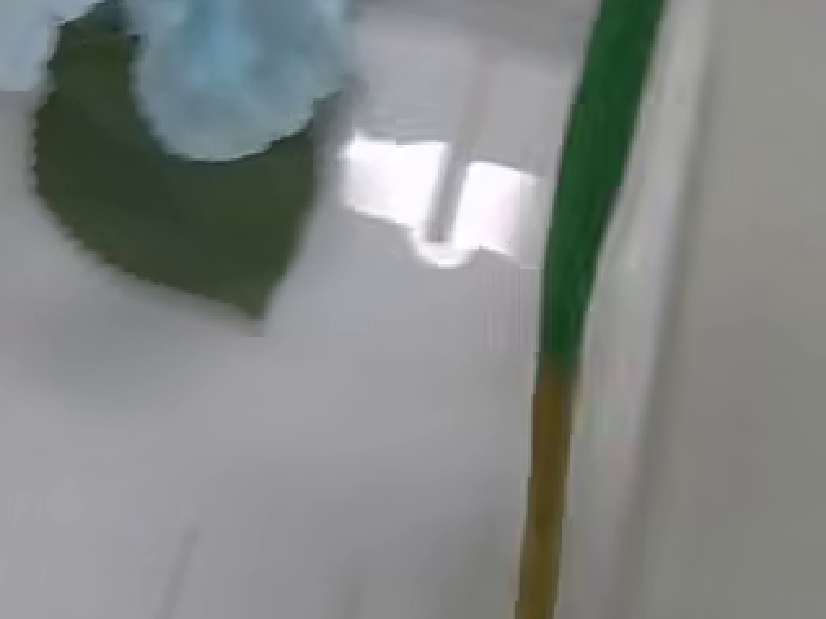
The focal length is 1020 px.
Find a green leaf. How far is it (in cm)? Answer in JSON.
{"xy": [91, 154], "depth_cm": 31.7}
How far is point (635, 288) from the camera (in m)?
0.315
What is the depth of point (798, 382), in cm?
33.9
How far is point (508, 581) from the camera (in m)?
0.302
